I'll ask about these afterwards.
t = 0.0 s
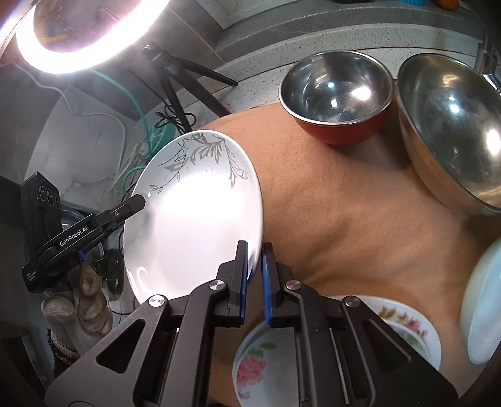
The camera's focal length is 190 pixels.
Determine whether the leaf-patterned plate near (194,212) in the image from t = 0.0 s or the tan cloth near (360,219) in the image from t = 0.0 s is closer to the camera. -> The tan cloth.
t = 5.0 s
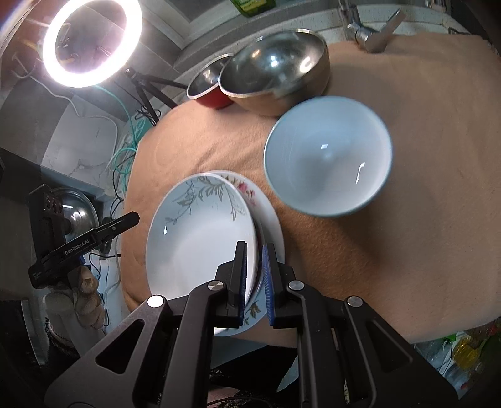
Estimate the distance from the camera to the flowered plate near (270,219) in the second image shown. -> 18.6 cm.
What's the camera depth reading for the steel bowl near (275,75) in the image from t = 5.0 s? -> 22.8 cm.
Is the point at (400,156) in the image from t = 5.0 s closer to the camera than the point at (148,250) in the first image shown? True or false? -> True.
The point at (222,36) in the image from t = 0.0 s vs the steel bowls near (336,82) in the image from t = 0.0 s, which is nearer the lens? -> The steel bowls near (336,82) in the image from t = 0.0 s.
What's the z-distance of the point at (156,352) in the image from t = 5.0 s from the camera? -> 4.5 cm.
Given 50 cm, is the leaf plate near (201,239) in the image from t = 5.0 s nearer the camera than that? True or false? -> True.
